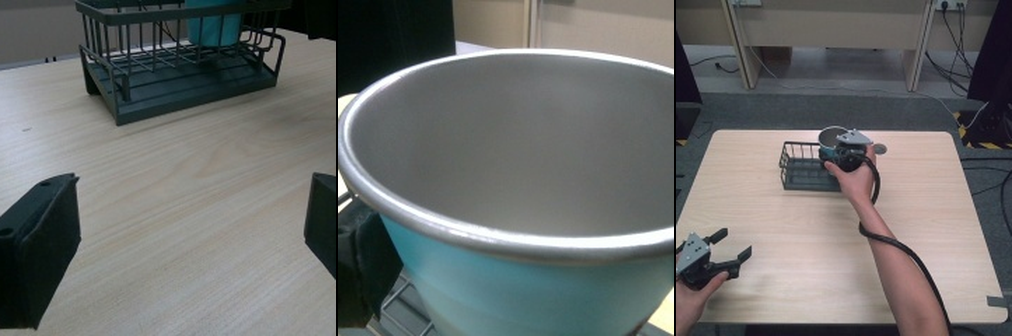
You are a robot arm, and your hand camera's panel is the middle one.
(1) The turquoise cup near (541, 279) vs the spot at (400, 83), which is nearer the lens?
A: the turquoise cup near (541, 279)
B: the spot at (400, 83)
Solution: A
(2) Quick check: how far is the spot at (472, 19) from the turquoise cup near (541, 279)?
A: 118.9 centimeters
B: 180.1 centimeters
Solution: B
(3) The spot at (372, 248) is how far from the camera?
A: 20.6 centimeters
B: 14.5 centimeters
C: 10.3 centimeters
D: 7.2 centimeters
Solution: D
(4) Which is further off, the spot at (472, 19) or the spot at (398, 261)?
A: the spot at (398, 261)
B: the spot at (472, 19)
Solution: B
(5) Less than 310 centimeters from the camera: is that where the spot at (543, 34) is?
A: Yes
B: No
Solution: A
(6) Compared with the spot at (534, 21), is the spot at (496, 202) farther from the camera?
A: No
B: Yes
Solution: A
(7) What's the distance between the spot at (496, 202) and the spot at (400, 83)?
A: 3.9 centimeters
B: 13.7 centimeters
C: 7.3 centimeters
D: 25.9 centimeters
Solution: C
